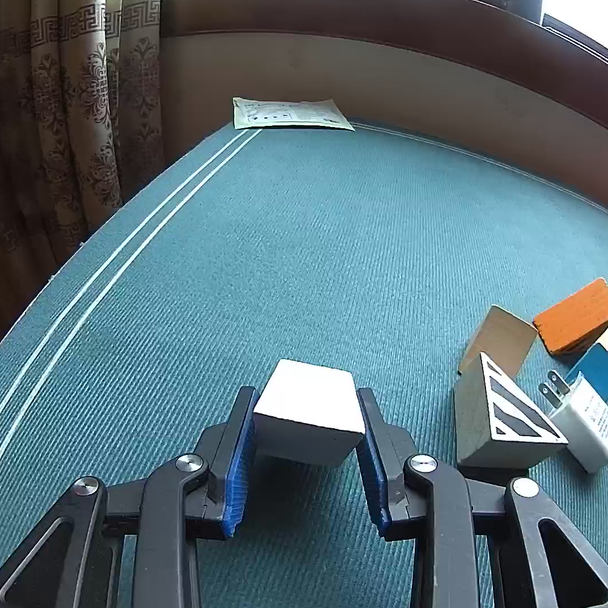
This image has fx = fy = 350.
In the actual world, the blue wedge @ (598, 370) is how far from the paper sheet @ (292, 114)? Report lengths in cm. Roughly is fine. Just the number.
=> 42
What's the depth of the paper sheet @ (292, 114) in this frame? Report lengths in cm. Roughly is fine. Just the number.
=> 40
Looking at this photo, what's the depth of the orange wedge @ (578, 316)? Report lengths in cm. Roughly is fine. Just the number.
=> 17
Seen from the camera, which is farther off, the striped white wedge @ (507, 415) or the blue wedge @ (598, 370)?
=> blue wedge
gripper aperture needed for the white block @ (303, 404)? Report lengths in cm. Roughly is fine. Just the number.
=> 3
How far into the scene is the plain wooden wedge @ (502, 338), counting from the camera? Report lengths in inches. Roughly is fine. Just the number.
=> 6
